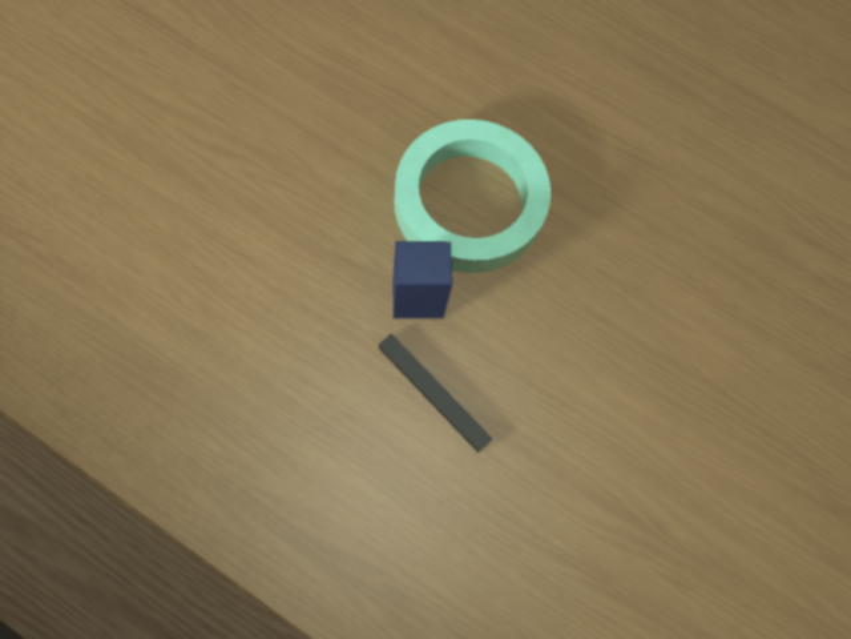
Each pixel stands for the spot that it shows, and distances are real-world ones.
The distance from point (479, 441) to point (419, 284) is 11.0 centimetres.
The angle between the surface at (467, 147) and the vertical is 0°.
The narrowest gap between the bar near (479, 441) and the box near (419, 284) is 1.3 centimetres.
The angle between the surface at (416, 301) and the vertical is 0°.
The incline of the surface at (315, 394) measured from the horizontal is 0°.
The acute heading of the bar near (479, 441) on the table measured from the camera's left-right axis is 47°.
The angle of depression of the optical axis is 71°.
